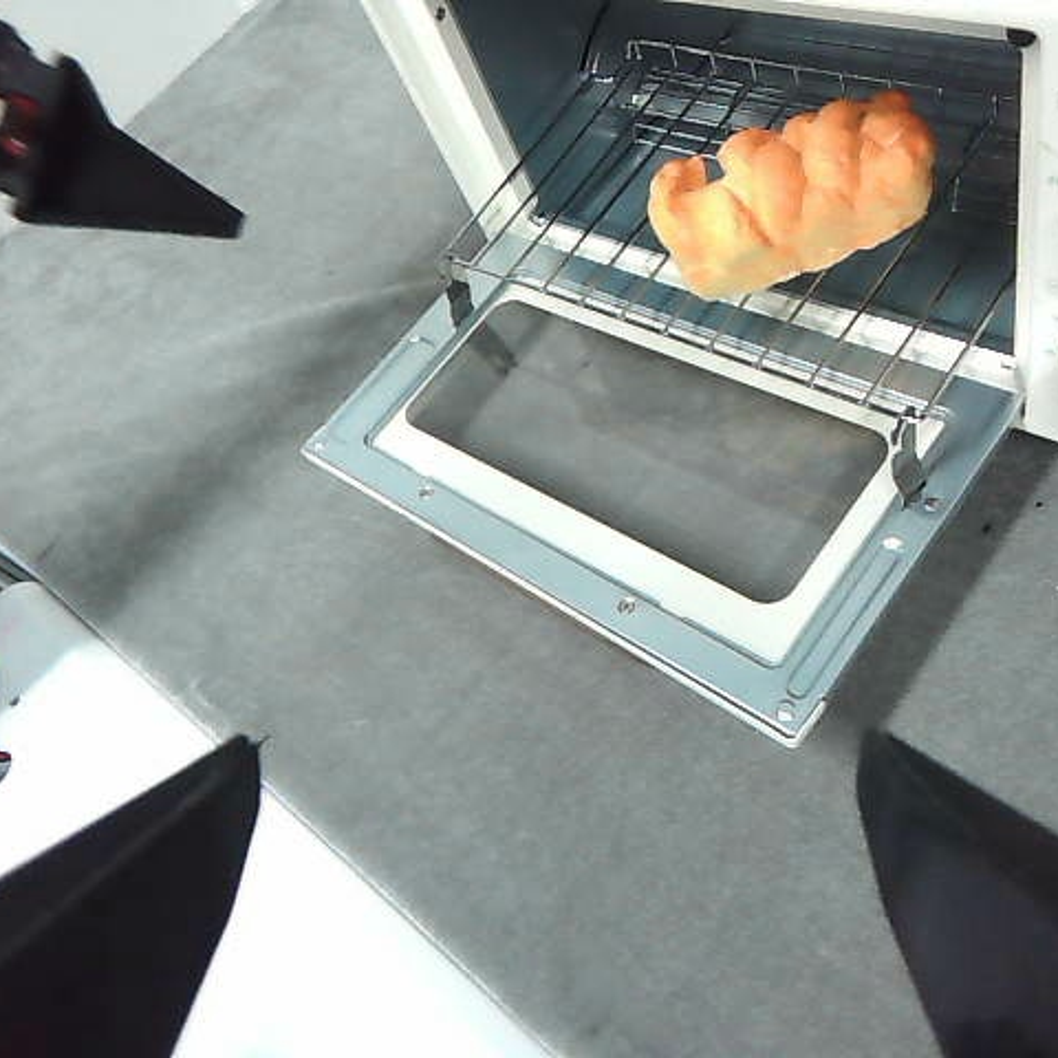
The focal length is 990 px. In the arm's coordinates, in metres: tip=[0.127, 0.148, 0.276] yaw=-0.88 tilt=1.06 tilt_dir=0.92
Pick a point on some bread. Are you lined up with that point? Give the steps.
Bread: pixel (821, 188)
Going straight down, the gripper lands: below the image
Error right in the image ≈ 0.051 m
Error up in the image ≈ 0.269 m
Image right, in the arm's axes = (cos(yaw), sin(yaw)) = (cos(-0.88), sin(-0.88)) = (0.637, -0.771)
Image up, in the arm's axes = (-sin(yaw), cos(yaw)) = (0.771, 0.637)
Move = error right × image right + error up × image up = 0.051 × (0.637, -0.771) + 0.269 × (0.771, 0.637) = (0.240, 0.132) m
New position = tip + move = (0.127, 0.148) + (0.240, 0.132) = (0.367, 0.280) m
Length of the move = √(0.240² + 0.132²) = 0.274 m
Lined up (within 0.02 m)? 0.274 ≥ 0.02, so no
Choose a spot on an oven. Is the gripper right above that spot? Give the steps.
Oven: pixel (719, 479)
Going straight down, the gripper lands: below the image
Error right in the image ≈ -0.020 m
Error up in the image ≈ 0.243 m
Image right, in the arm's axes = (cos(yaw), sin(yaw)) = (cos(-0.88), sin(-0.88)) = (0.637, -0.771)
Image up, in the arm's axes = (-sin(yaw), cos(yaw)) = (0.771, 0.637)
Move = error right × image right + error up × image up = -0.020 × (0.637, -0.771) + 0.243 × (0.771, 0.637) = (0.175, 0.170) m
New position = tip + move = (0.127, 0.148) + (0.175, 0.170) = (0.302, 0.318) m
Length of the move = √(0.175² + 0.170²) = 0.244 m
Lined up (within 0.02 m)? 0.244 ≥ 0.02, so no
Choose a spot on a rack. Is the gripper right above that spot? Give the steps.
Rack: pixel (876, 329)
Going straight down, the gripper lands: below the image
Error right in the image ≈ 0.061 m
Error up in the image ≈ 0.259 m
Image right, in the arm's axes = (cos(yaw), sin(yaw)) = (cos(-0.88), sin(-0.88)) = (0.637, -0.771)
Image up, in the arm's axes = (-sin(yaw), cos(yaw)) = (0.771, 0.637)
Move = error right × image right + error up × image up = 0.061 × (0.637, -0.771) + 0.259 × (0.771, 0.637) = (0.239, 0.118) m
New position = tip + move = (0.127, 0.148) + (0.239, 0.118) = (0.366, 0.266) m
Length of the move = √(0.239² + 0.118²) = 0.267 m
Lined up (within 0.02 m)? 0.267 ≥ 0.02, so no
